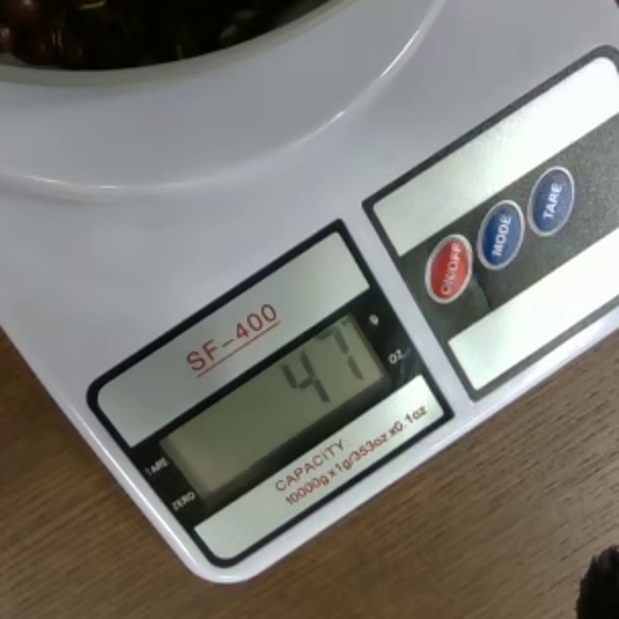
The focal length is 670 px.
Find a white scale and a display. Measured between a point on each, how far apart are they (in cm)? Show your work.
White scale: pixel (295, 235), depth ≈ 14.5 cm
Display: pixel (323, 376), depth ≈ 15.3 cm
Offset across the image ≈ 3.2 cm
Depth offset = 15.3 − 14.5 = 0.8 cm
Straight-line distance = √(offset across the image² + depth offset²) = √(3.2² + 0.8²) = 3.3 cm
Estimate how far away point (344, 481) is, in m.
0.159
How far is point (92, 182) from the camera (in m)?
0.126
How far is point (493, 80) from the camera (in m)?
0.146
